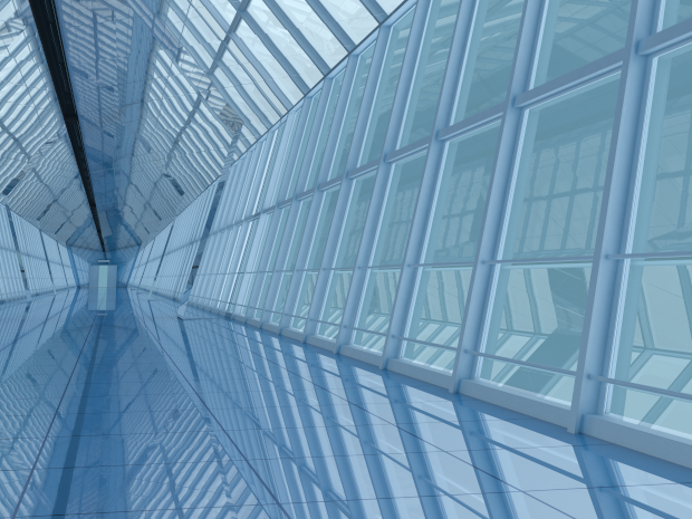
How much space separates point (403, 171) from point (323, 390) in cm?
2005

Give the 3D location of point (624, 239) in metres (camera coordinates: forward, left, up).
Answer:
(6.00, -1.66, 0.14)

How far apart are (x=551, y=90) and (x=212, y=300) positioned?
15.4 metres

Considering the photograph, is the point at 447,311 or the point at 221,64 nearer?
the point at 221,64

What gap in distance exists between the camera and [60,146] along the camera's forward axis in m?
20.7

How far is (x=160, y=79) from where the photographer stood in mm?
14699

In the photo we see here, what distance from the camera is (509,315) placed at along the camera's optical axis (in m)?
29.6

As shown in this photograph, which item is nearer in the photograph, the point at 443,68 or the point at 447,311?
the point at 447,311

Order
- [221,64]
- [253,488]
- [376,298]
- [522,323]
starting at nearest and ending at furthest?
[253,488] → [221,64] → [376,298] → [522,323]

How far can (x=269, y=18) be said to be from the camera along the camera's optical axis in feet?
39.6

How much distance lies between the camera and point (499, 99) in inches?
1264

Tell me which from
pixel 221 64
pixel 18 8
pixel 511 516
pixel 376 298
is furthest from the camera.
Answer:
pixel 376 298

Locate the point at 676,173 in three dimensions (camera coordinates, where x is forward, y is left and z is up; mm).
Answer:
(37720, -12599, 3307)

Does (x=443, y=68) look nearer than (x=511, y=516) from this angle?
No

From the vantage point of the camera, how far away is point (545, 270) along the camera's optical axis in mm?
31370

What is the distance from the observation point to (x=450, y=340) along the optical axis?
2740 centimetres

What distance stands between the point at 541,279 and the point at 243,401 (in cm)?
2471

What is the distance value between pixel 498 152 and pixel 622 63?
1795 mm

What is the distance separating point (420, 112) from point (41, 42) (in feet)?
64.0

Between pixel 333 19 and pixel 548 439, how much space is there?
8453 mm

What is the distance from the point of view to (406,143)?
28575 mm

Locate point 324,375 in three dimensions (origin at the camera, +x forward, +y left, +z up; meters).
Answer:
(9.23, 0.21, -0.98)

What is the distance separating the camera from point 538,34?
26.5 ft
